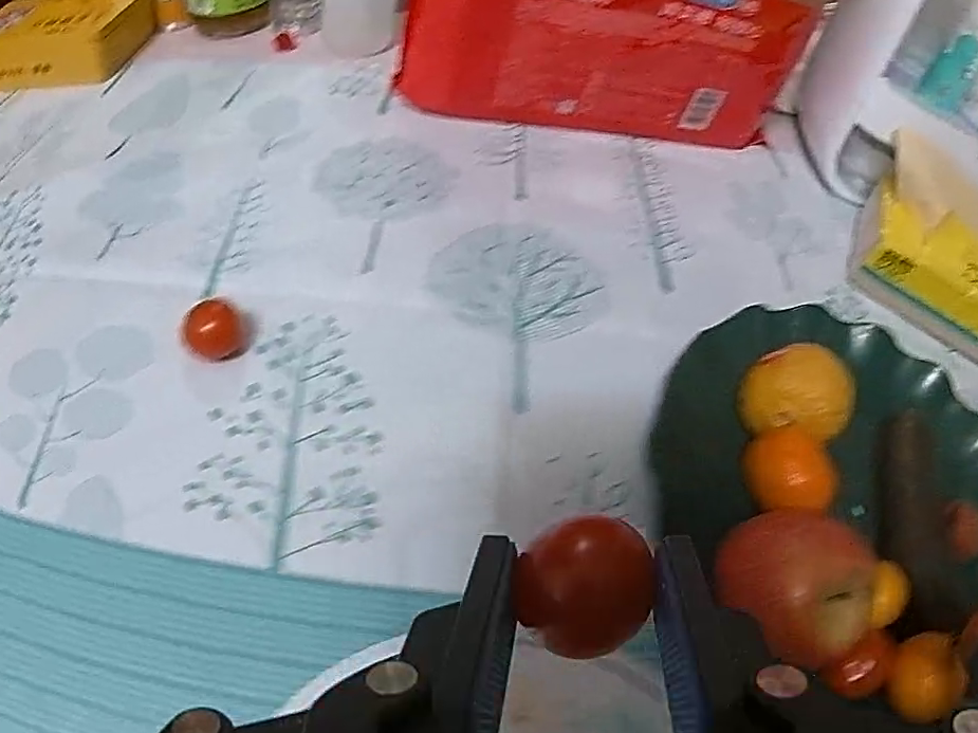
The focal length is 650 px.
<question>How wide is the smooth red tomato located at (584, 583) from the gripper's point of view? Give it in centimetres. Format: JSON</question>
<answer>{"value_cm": 2.6}</answer>
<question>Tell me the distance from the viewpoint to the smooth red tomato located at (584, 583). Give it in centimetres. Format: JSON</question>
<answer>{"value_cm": 10.8}</answer>
